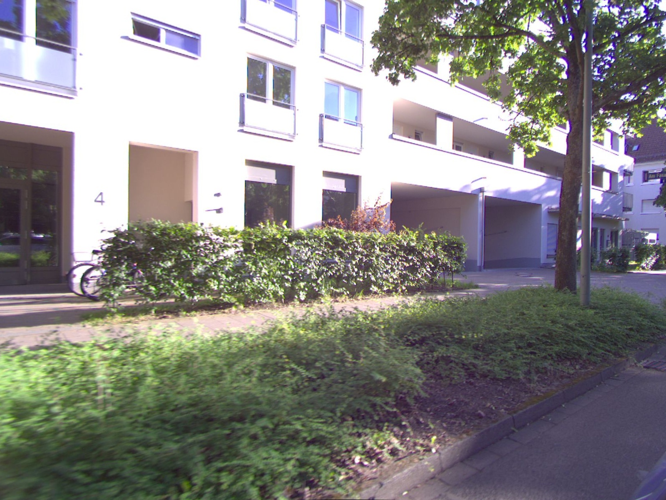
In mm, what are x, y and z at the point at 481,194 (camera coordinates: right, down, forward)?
(7162, -2563, 19541)

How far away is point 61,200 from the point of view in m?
11.6

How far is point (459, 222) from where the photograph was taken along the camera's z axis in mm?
20596

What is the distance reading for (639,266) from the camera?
2438 centimetres

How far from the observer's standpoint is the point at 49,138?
10.7 meters

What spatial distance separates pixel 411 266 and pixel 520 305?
5.26m

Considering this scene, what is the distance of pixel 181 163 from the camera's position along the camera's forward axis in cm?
1334

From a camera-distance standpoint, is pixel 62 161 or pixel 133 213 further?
pixel 133 213

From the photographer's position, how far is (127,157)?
1243 cm

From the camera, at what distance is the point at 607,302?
21.9 ft

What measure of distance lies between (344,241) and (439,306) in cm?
354

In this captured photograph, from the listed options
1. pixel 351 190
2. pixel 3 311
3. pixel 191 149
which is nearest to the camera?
pixel 3 311

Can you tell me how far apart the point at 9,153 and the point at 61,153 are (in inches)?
43.9

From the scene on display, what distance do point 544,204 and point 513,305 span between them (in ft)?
65.1

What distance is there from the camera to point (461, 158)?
730 inches

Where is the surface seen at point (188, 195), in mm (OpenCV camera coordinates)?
(-4537, -1660, 13163)

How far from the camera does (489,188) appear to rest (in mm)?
19960

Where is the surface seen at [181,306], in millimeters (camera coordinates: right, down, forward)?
(-2881, 1035, 8000)

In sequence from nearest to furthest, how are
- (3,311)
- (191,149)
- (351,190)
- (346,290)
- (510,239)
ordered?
(3,311) → (346,290) → (191,149) → (351,190) → (510,239)

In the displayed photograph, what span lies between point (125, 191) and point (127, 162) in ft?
8.26

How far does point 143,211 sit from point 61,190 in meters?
2.08

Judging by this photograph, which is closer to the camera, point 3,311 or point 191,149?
point 3,311
